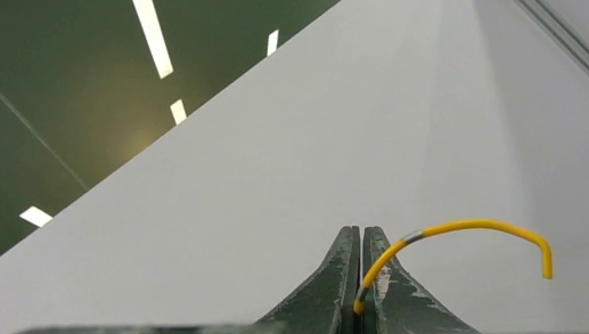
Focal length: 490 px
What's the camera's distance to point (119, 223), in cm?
roughly 74.6 cm
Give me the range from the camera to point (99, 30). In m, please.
roughly 1.598 m
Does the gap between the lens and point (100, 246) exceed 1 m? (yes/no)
no
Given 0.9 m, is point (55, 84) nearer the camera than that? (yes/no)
no
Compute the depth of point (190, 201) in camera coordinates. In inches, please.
roughly 30.1 in
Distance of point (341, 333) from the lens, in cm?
roughly 7.2 cm
